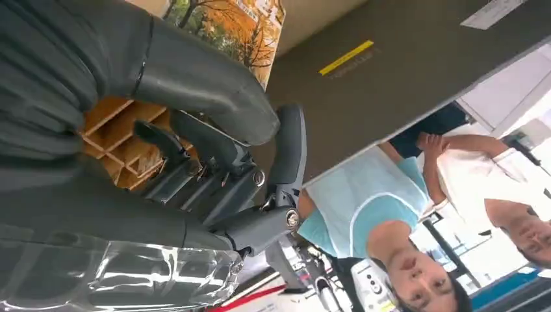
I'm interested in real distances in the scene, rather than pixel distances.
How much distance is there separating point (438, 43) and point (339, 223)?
0.710 m

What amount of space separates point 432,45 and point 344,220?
69.6 cm

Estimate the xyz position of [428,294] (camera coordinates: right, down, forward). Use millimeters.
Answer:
(409, 364, 746)

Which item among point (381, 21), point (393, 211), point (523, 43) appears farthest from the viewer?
point (393, 211)

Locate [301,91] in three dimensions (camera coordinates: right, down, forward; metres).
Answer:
(0.033, -0.085, 0.357)

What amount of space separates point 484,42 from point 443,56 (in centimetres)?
3.5

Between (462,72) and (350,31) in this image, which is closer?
(462,72)

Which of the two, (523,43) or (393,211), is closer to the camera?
(523,43)

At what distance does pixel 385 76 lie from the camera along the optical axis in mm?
303

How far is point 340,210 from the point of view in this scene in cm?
92.8

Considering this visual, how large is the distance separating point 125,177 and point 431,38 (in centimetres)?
38.6

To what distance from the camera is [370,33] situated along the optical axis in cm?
37.0

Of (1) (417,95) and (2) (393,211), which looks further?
(2) (393,211)

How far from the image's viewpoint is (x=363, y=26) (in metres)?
0.389

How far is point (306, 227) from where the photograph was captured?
96.7 centimetres

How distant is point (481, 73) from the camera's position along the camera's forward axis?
24.6cm

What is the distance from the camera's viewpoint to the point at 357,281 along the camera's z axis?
181.3cm

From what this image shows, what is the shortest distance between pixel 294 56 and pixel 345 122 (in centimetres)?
18.3

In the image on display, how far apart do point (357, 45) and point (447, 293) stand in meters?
0.714

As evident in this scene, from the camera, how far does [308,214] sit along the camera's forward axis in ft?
3.214

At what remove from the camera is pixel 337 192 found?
954mm

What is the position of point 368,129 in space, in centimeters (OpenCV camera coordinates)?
(8.7, -2.7, 26.7)

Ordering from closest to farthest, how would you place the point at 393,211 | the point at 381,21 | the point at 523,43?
the point at 523,43 < the point at 381,21 < the point at 393,211
